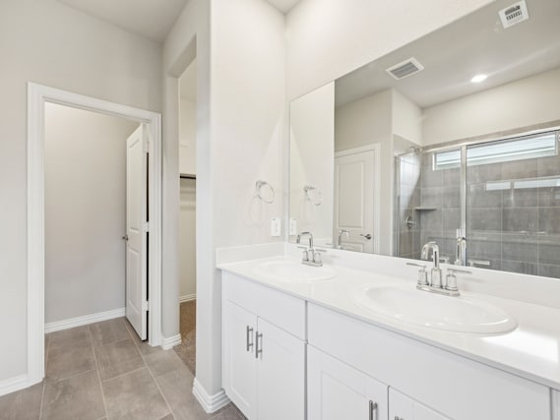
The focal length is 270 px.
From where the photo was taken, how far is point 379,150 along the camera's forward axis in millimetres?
1450

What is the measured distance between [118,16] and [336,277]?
2.50 metres

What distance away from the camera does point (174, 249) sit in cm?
233

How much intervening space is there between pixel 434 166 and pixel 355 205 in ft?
1.51

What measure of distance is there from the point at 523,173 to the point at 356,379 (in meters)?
0.95

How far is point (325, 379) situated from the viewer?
977mm

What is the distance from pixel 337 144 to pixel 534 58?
0.91m

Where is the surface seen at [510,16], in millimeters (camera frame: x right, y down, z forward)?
(881, -741, 1016)

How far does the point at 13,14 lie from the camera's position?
1799mm

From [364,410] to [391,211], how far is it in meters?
0.88

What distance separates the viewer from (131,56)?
89.5 inches

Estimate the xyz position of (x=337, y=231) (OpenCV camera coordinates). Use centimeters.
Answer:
(35, 13, 165)

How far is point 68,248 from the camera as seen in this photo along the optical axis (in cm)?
266

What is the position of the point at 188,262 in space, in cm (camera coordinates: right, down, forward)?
(-114, 65, 338)

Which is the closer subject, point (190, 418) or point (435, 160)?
point (435, 160)

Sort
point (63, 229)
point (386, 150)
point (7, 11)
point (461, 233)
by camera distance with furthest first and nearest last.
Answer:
point (63, 229), point (7, 11), point (386, 150), point (461, 233)

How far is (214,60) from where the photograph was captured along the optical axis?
159cm

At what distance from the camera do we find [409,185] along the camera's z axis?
4.33 ft

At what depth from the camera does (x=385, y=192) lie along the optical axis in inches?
55.5

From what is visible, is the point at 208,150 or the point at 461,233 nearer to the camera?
the point at 461,233

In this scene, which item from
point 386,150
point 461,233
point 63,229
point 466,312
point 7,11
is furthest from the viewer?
point 63,229

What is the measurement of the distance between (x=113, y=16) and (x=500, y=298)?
9.83ft
